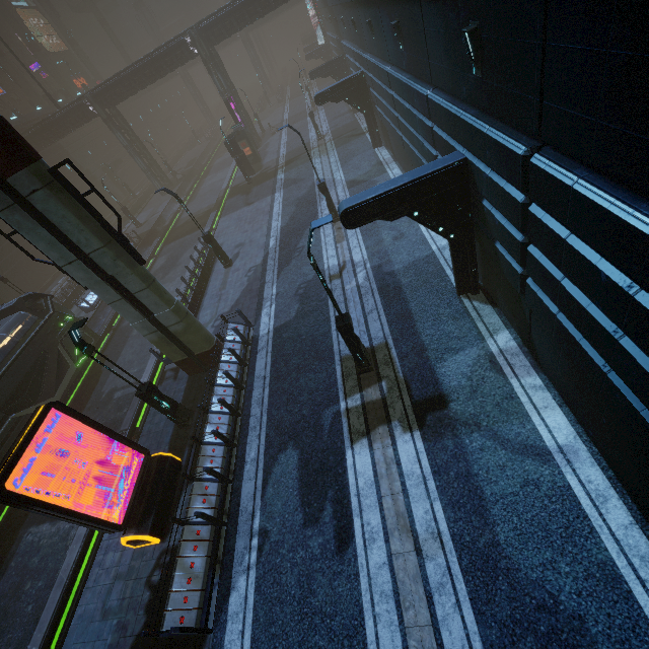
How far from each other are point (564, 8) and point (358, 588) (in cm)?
1074

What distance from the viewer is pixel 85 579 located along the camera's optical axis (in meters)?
11.3

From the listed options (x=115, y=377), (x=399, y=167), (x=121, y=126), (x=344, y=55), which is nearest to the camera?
(x=115, y=377)

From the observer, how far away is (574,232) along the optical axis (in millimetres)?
5277

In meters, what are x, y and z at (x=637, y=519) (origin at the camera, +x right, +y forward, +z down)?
(6.15, 6.38, 3.84)

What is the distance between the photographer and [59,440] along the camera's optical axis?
17578 mm

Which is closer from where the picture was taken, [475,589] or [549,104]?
[549,104]

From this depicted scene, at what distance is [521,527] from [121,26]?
376 ft

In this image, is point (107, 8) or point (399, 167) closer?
point (399, 167)

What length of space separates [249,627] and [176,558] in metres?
2.59

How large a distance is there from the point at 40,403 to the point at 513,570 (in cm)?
2099

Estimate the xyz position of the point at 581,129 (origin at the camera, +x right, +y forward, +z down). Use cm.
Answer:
(356, 449, -270)

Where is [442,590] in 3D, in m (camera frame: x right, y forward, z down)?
(2.48, 6.80, 5.58)

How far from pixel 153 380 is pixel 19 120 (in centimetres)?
4871

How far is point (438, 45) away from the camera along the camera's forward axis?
329 inches

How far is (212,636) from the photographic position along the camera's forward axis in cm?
787

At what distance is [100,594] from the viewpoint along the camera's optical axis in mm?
9672

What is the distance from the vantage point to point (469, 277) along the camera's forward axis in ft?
36.9

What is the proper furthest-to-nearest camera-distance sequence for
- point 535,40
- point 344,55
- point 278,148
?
point 278,148
point 344,55
point 535,40

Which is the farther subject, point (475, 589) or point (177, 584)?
point (177, 584)

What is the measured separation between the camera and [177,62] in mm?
33688

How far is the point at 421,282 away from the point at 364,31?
1495 cm

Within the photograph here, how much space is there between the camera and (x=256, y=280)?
1855 centimetres
